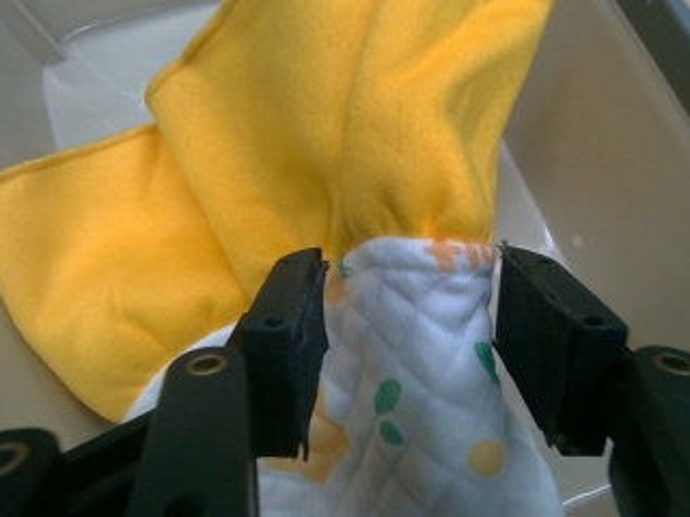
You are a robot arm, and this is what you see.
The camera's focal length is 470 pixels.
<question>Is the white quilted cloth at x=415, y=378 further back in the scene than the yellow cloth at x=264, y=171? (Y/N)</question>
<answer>N</answer>
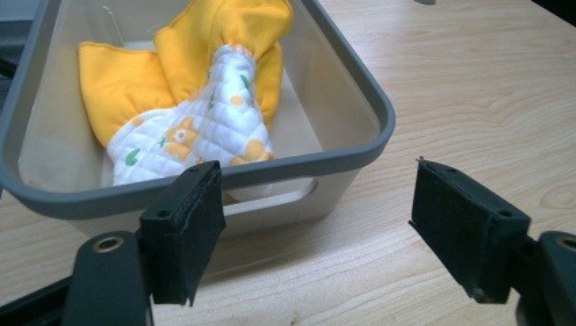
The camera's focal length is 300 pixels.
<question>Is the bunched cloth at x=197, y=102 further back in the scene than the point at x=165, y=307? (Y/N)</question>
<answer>Y</answer>
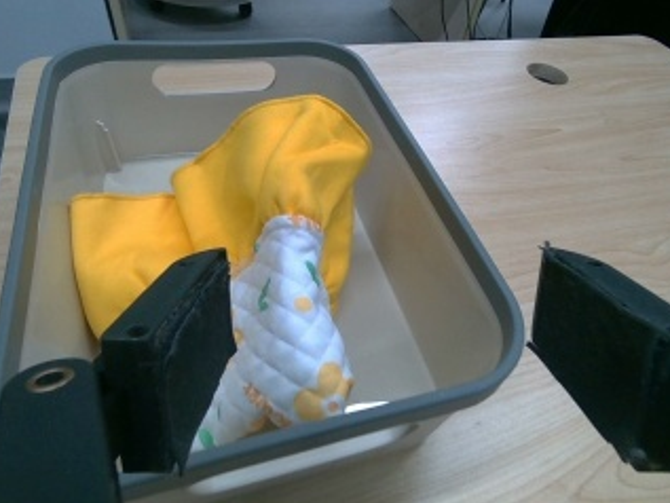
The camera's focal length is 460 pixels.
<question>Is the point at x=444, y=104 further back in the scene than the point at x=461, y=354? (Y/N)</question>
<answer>Y</answer>
